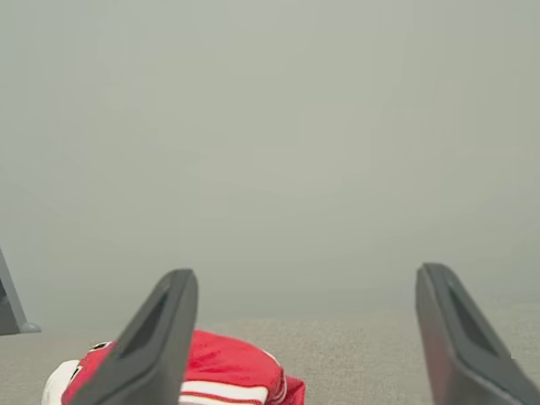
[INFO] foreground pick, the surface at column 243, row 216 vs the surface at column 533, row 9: the surface at column 533, row 9
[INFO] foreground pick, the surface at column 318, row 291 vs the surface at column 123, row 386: the surface at column 123, row 386
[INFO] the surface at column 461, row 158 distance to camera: 0.736 m
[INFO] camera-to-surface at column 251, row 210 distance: 0.839 m
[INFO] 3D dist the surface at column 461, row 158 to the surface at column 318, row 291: 0.294 m
